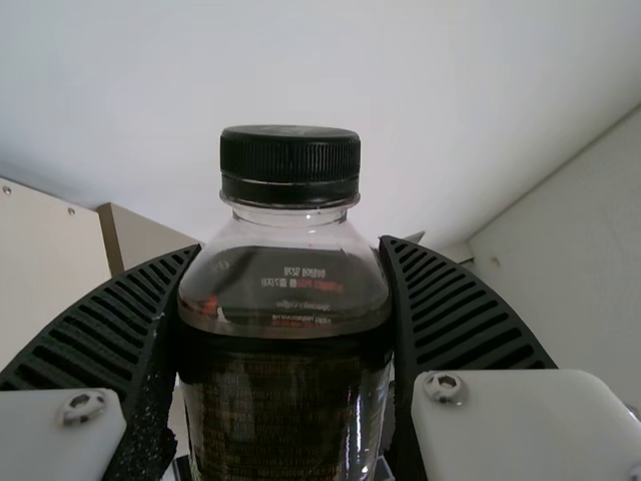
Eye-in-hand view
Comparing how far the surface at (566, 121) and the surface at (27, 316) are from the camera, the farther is the surface at (566, 121).
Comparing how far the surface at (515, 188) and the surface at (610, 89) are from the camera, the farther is the surface at (515, 188).
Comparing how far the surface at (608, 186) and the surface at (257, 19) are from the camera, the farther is the surface at (608, 186).
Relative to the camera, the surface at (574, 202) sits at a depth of six feet.
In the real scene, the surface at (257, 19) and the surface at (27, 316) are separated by two feet, point to point.
